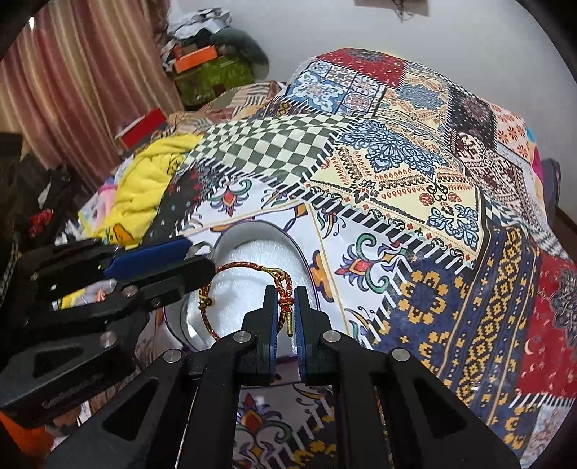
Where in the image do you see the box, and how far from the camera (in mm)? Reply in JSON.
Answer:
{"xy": [301, 254], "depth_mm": 167}

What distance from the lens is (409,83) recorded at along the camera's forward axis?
16.09 inches

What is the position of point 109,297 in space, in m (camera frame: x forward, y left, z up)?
(0.072, 0.073, -0.025)

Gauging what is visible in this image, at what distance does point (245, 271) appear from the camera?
0.515 ft

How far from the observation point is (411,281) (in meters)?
0.15

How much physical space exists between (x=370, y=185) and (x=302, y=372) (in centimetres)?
15.9

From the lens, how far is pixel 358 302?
5.79 inches

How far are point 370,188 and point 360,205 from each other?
0.02m

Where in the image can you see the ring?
(202,248)

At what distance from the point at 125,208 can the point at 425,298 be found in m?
0.50

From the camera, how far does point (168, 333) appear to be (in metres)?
0.14

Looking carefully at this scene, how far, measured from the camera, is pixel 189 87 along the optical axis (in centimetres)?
121.7

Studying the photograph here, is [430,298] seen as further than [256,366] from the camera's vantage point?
Yes

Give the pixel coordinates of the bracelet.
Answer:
(238, 267)

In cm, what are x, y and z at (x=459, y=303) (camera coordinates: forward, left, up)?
(12.6, -13.8, -5.0)

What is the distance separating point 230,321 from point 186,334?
0.117 ft

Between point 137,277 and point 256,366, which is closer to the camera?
point 256,366

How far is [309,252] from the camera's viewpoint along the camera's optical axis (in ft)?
0.57

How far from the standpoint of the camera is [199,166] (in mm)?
246

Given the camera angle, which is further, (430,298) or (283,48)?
(283,48)

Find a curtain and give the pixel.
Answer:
(73, 90)
